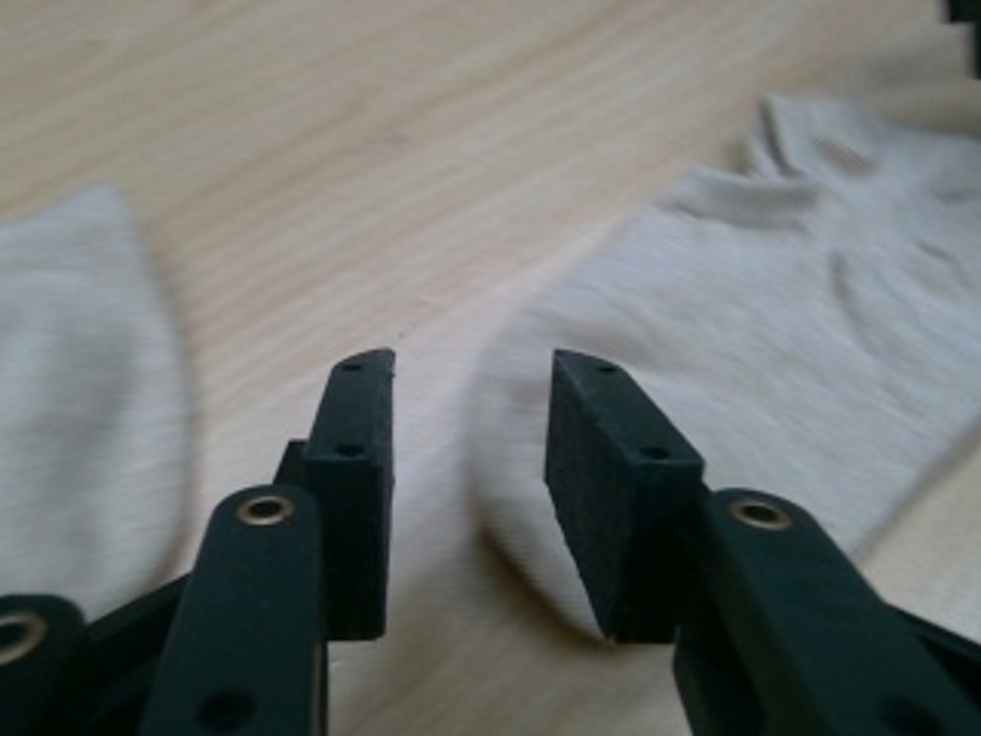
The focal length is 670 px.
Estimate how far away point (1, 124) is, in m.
0.209
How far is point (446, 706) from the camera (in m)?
0.113
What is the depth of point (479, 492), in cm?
13.6
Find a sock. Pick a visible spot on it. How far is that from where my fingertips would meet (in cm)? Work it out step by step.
Where the fingertips would meet: at (464, 412), depth ~ 11.4 cm
Sock: at (810, 299), depth ~ 16.1 cm
Ahead = object depth - fingertip depth = 16.1 - 11.4 = 4.7 cm
Right of the fingertips ~ 8.9 cm
Down from the fingertips ~ -2.4 cm
Distance = sqrt(ahead**2 + right**2 + down**2) = sqrt(4.7**2 + 8.9**2 + (-2.4)**2) = 10.3 cm
